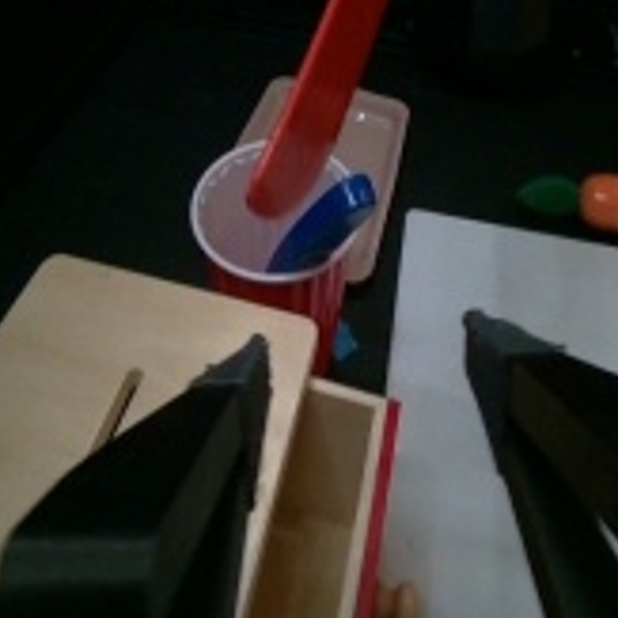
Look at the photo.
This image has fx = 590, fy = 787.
**Question:** Depth of pixel (418, 426) from the viewer? [cm] Answer in a sentence.
**Answer:** From where the picture was taken, pixel (418, 426) is about 39.5 cm away.

**Question:** Which is closer to where the photo was taken from, pixel (411, 320) or pixel (100, 130)? Answer in a sentence.
**Answer:** For pixel (411, 320) versus pixel (100, 130), closer to the camera is pixel (411, 320).

**Question:** For this photo, is pixel (593, 316) or pixel (36, 236) closer to the camera? Answer in a sentence.
**Answer:** When pixel (593, 316) and pixel (36, 236) are compared by distance to the camera, the closer is pixel (593, 316).

**Question:** Tell me the distance from the camera to pixel (32, 134). [cm] Answer in a sentence.
**Answer:** Pixel (32, 134) has a depth from the camera of 58.1 cm.

**Question:** Please compute the straight-line distance between pixel (32, 134) and pixel (36, 236). [cm] Answer in a sentence.
**Answer:** Pixel (32, 134) and pixel (36, 236) are 10.9 cm apart.

